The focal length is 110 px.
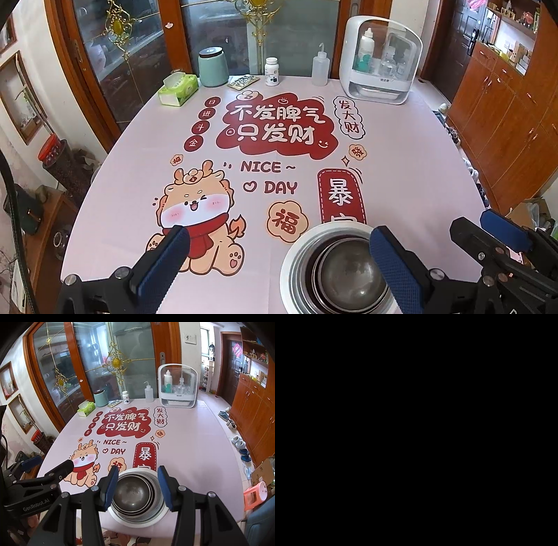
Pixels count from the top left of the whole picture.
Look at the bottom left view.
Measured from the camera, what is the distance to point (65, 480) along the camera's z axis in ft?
1.31

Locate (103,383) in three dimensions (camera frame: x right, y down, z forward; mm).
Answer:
(-306, -496, 788)

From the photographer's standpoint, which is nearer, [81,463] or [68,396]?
[81,463]

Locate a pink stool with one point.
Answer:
(256,494)

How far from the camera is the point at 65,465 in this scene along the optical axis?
4.50 inches

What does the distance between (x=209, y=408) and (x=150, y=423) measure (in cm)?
50.0

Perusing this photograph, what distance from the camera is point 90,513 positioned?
0.06 m

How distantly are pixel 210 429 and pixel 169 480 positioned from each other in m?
0.58

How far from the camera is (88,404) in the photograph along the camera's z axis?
76.8 centimetres

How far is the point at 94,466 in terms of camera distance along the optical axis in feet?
1.46

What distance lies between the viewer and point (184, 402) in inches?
24.78

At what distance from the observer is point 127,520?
0.27 metres

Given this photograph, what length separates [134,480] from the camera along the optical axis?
29.5 cm

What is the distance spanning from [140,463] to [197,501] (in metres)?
0.37

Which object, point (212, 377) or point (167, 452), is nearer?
point (167, 452)

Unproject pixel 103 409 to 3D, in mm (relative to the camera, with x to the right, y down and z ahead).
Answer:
(-282, -248, 788)

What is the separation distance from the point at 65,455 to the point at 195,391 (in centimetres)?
89.8

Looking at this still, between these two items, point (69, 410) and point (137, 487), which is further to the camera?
point (69, 410)
